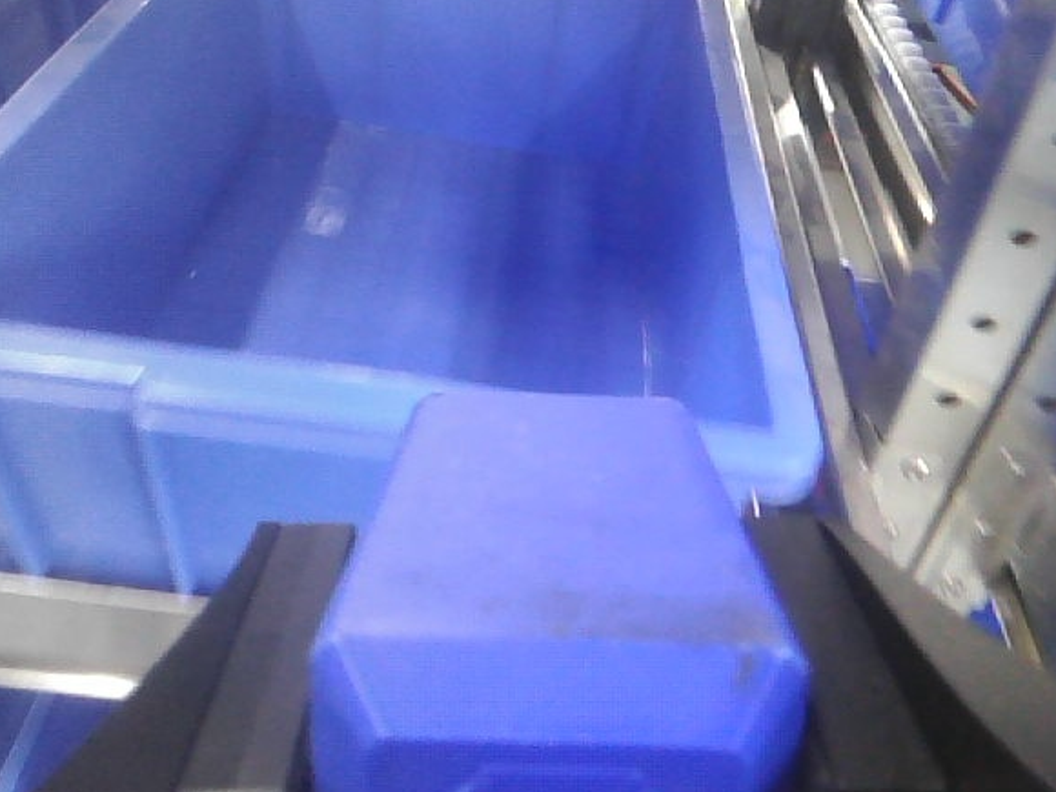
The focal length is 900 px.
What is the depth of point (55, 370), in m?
0.311
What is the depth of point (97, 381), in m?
0.307
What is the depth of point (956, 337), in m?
0.443
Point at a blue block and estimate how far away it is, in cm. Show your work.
Location: (554, 629)
Opposite edges: (335, 597), (772, 597)
Span in pixels = 772 - 335 = 437 px
True span ~ 3.7 cm
Depth = focal length * true span / span in pixels = 900 * 3.7 / 437 = 7.6 cm
